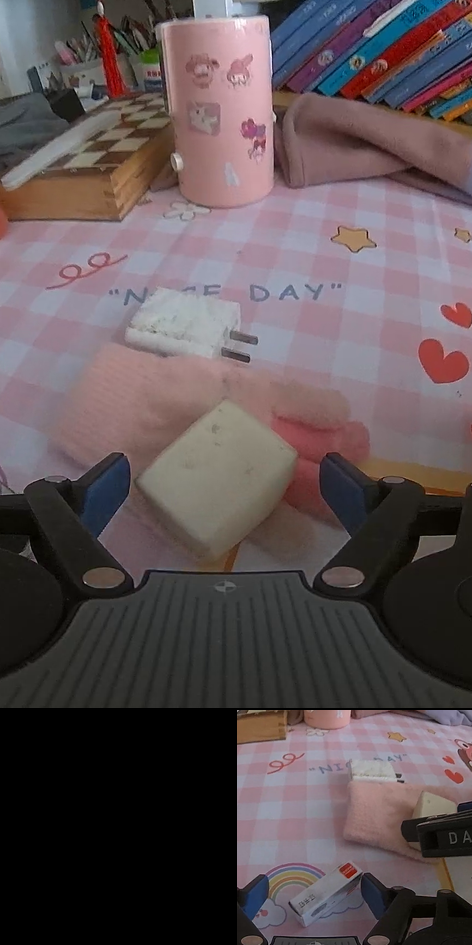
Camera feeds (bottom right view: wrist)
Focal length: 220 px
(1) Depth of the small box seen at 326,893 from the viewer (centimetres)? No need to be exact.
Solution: 14 centimetres
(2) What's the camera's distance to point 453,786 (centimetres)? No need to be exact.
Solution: 29 centimetres
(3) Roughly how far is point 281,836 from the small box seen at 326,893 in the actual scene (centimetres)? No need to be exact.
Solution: 9 centimetres
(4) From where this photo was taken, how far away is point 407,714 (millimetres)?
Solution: 438 millimetres
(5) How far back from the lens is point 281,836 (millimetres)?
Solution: 196 millimetres
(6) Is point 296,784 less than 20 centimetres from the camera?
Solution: nope
